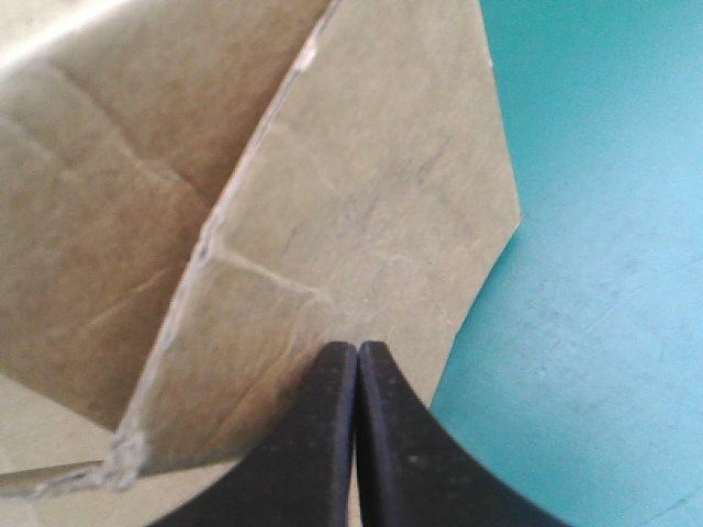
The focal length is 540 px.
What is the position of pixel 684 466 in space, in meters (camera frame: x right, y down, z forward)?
(0.131, 0.089, 0.214)

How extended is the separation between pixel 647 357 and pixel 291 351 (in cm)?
18.2

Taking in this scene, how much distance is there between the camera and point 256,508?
0.203 feet

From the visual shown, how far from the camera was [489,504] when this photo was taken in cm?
6.4

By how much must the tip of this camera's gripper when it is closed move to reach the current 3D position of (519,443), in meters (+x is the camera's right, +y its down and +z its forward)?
(0.071, 0.056, 0.112)

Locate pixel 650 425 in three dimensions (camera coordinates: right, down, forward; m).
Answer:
(0.121, 0.076, 0.221)

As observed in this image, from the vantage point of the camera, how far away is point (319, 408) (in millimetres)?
89

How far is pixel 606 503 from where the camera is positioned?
0.715 ft

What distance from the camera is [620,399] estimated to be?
0.746 feet

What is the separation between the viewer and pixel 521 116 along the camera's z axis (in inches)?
10.81

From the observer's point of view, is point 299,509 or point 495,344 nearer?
point 299,509

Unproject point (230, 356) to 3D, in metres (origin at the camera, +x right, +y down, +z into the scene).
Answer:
(-0.021, 0.021, 0.095)

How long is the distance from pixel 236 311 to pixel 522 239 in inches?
7.66

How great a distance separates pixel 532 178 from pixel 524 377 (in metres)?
0.094

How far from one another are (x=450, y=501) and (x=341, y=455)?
18 mm

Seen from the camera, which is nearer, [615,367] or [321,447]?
[321,447]

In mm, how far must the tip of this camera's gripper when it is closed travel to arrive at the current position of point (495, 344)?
143

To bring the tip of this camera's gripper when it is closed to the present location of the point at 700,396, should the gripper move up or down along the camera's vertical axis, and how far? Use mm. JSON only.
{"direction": "down", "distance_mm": 31}

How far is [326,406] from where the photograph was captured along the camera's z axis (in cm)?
8.9

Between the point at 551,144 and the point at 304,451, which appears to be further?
the point at 551,144

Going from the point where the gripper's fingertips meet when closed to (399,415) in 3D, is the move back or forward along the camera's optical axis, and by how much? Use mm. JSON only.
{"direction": "back", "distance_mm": 35}

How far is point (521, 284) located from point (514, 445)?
7.0cm

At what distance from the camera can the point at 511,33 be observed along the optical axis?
28.7 cm

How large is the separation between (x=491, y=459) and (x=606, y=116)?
16.7 centimetres

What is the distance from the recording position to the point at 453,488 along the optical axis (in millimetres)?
68
